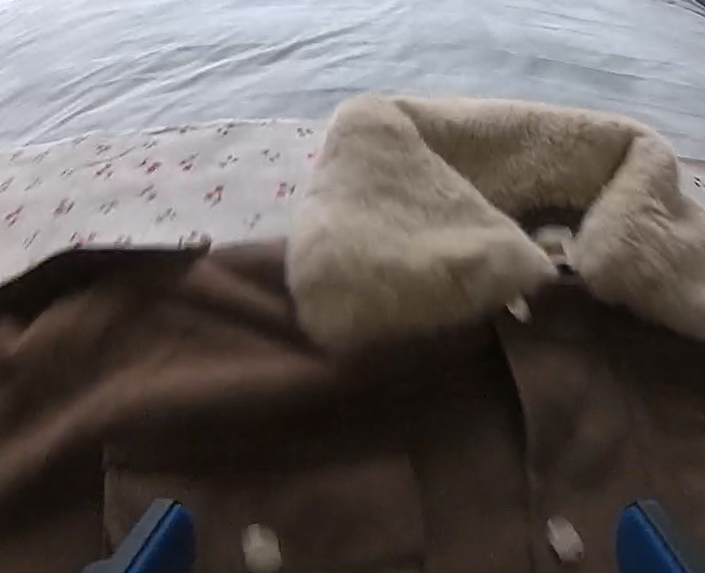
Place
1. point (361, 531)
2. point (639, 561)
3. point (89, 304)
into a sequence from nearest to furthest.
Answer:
point (639, 561) → point (361, 531) → point (89, 304)

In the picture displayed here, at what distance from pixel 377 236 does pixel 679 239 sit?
6.14 inches

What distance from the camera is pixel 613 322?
23.7 cm

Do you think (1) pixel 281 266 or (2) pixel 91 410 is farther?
(1) pixel 281 266

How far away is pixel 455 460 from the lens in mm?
201

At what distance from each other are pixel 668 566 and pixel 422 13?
59.9 cm

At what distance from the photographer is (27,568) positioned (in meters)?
0.163

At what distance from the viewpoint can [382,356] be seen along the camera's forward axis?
220mm

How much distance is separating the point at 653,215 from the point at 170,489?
0.257 metres

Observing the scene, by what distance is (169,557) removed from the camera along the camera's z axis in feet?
0.311

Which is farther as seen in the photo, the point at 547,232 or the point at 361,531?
the point at 547,232

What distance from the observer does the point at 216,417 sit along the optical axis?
20.5cm

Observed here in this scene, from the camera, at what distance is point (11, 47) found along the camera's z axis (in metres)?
0.547

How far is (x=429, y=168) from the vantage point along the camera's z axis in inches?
10.36

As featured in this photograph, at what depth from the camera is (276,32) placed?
1.652 ft

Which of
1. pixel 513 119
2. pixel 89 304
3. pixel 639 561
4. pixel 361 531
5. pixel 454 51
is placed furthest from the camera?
pixel 454 51

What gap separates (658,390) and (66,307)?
0.283 metres

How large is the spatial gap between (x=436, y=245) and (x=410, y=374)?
56mm

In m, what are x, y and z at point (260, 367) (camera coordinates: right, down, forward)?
(-0.038, 0.032, 0.217)

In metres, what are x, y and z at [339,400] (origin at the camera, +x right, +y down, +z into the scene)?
(-0.006, 0.045, 0.213)

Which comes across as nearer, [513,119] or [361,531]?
[361,531]

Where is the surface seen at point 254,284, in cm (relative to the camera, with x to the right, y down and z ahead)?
(-4.6, -0.1, 25.2)

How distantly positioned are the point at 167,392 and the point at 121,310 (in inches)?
2.14
